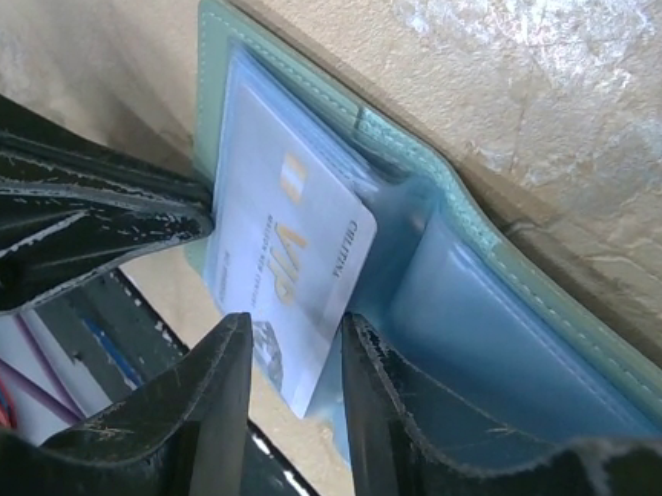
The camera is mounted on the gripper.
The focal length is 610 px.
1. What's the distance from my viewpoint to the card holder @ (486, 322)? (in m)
~0.116 m
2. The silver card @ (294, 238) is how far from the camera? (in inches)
~5.8 in
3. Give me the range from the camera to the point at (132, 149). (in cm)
~23.0 cm
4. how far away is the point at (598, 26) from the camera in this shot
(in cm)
~9.7 cm
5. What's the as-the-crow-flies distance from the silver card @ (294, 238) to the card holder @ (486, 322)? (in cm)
~5.3 cm
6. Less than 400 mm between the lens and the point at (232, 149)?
Yes
